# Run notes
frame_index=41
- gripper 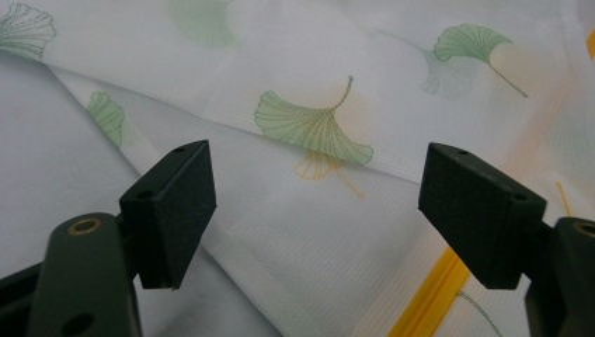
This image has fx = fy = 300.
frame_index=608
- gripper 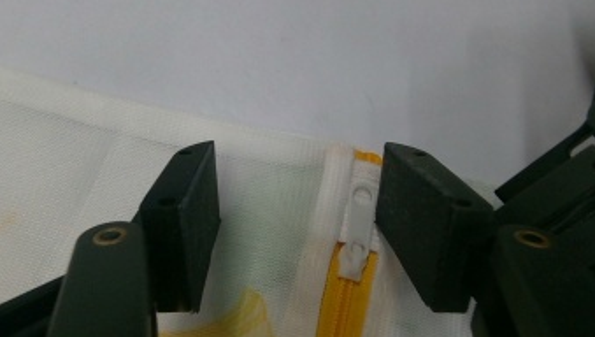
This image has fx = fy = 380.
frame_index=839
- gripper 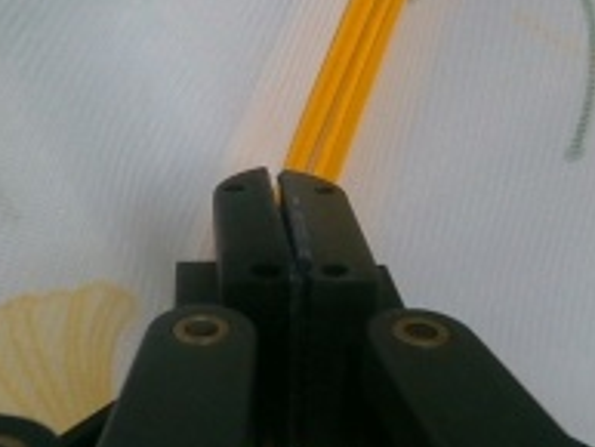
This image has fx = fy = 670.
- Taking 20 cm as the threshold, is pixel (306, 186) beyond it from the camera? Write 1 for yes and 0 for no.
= 0
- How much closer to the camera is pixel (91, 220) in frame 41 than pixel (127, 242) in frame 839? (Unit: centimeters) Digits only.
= 3.8
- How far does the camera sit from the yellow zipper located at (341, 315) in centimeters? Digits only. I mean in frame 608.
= 9.8
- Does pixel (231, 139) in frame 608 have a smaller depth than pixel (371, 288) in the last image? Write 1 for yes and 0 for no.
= 0
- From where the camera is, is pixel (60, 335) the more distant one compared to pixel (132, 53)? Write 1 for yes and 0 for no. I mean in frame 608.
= 0
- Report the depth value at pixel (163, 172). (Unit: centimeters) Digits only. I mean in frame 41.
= 7.7
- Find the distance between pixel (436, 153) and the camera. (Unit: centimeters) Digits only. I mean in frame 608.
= 12.3
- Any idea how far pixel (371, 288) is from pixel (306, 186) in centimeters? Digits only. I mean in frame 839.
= 2.7
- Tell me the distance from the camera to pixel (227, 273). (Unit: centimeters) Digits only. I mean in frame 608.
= 10.0
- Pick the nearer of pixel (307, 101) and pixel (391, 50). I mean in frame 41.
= pixel (307, 101)
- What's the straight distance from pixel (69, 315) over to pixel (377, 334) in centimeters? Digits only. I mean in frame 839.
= 4.9
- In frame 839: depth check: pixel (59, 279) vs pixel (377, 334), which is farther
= pixel (59, 279)
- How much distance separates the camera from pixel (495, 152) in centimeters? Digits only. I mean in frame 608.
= 12.7
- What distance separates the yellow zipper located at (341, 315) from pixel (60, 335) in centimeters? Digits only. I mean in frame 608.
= 6.9
